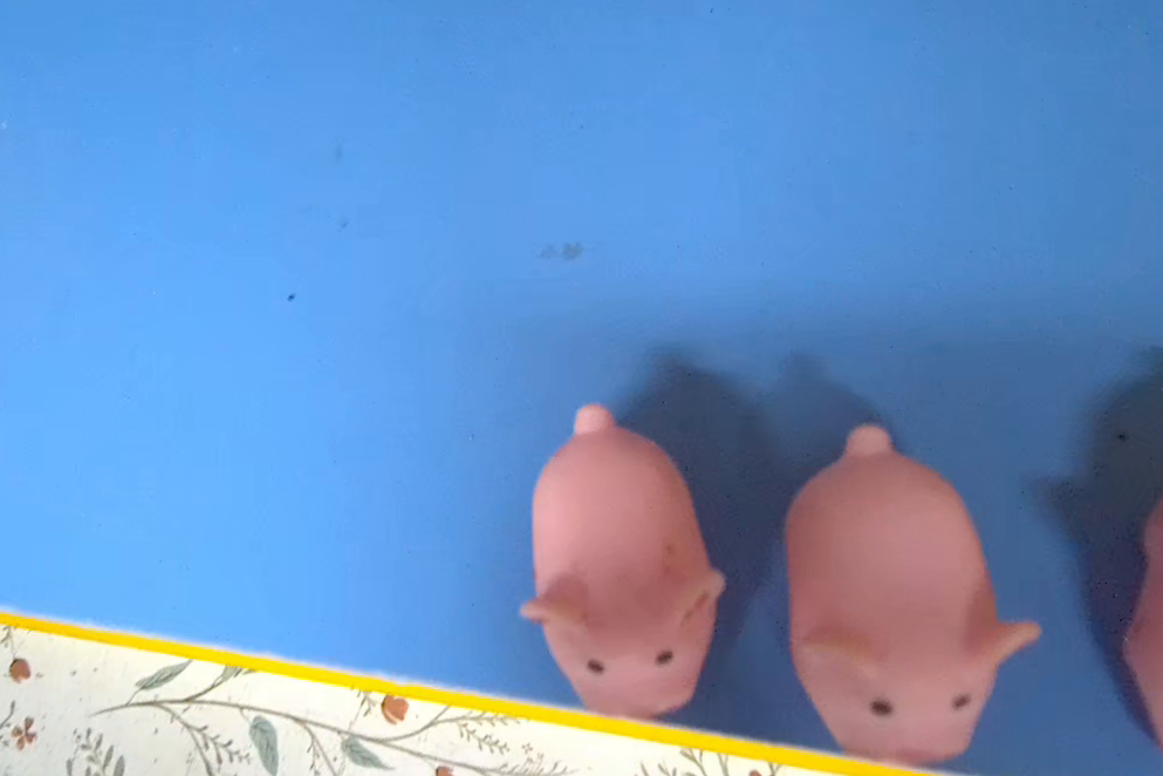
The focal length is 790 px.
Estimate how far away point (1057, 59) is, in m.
0.169
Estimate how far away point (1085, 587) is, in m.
0.138
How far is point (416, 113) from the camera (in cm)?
20.2
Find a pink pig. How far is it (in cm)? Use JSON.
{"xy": [901, 638], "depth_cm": 11.9}
